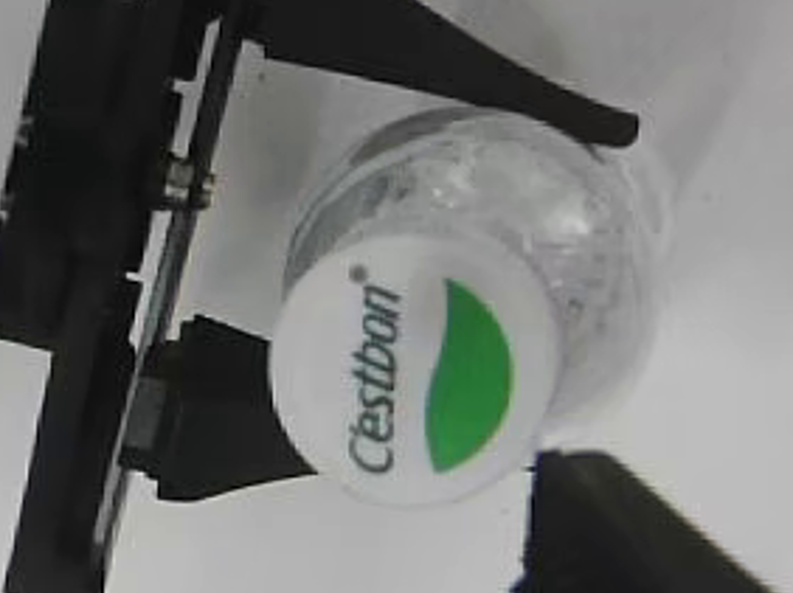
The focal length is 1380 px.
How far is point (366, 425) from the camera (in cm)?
14.8
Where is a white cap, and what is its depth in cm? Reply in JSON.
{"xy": [417, 349], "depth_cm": 14.6}
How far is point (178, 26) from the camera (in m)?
0.219
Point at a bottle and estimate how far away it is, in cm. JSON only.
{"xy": [468, 268], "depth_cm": 14.5}
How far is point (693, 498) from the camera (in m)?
0.311
